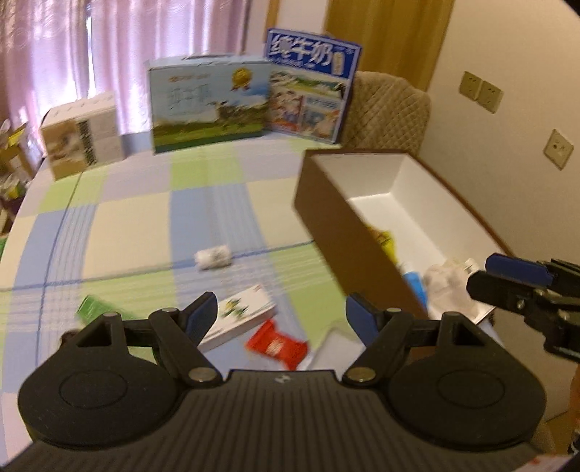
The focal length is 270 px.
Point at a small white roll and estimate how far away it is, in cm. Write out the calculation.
Location: (213, 258)
Endpoints: (195, 262), (232, 253)
Apparent span = sqrt((232 - 195)^2 + (262 - 253)^2) = 38 px
True span: about 5.2 cm
Distance = focal length * true span / apparent span = 270 * 5.2 / 38 = 36.9 cm
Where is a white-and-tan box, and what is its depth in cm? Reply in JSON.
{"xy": [82, 133], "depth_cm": 41.3}
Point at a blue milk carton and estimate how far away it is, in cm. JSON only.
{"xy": [312, 84], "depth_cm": 58.9}
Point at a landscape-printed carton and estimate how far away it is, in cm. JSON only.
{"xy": [208, 105], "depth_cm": 53.1}
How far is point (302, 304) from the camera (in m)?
0.351
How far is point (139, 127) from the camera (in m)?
1.324
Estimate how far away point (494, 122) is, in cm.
62.7
